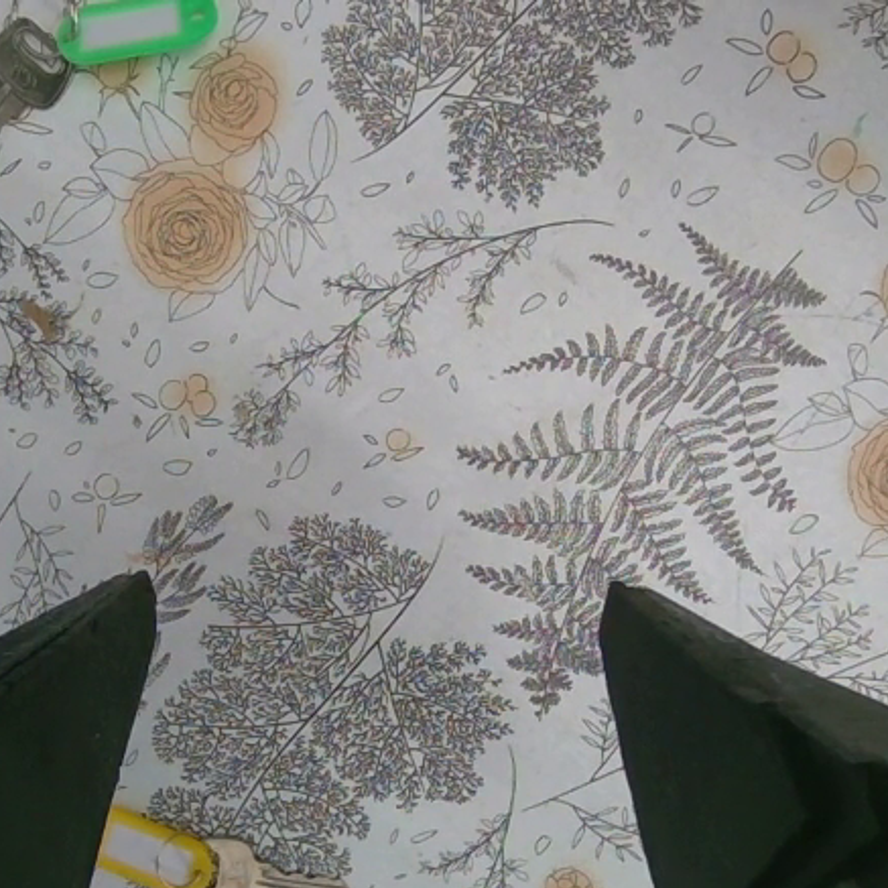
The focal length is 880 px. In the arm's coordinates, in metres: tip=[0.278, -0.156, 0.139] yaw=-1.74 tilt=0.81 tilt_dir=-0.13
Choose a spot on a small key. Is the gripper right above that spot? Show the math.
Small key: pixel (244, 878)
Spot straight below the gripper: (395, 529)
Error right in the image ~ -0.051 m
Error up in the image ~ -0.118 m
Image right, in the arm's axes = (cos(yaw), sin(yaw)) = (cos(-1.74), sin(-1.74)) = (-0.168, -0.986)
Image up, in the arm's axes = (-sin(yaw), cos(yaw)) = (0.986, -0.168)
Move = error right * image right + error up * image up = -0.051 * (-0.168, -0.986) + (-0.118) * (0.986, -0.168) = (-0.108, 0.070) m
New position = tip + move = (0.278, -0.156) + (-0.108, 0.070) = (0.170, -0.086) m
Length of the move = sqrt((-0.108)**2 + 0.070**2) = 0.129 m
Lined up (within 0.02 m)? 0.129 >= 0.02, so no
